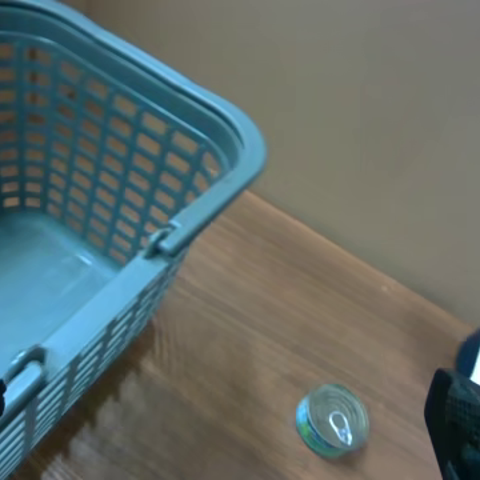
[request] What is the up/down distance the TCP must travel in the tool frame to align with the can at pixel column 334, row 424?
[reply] down by 32.0 centimetres
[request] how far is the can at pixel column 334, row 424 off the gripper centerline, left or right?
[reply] right by 13.6 centimetres
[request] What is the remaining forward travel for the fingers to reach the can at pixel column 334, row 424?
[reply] 26.8 centimetres
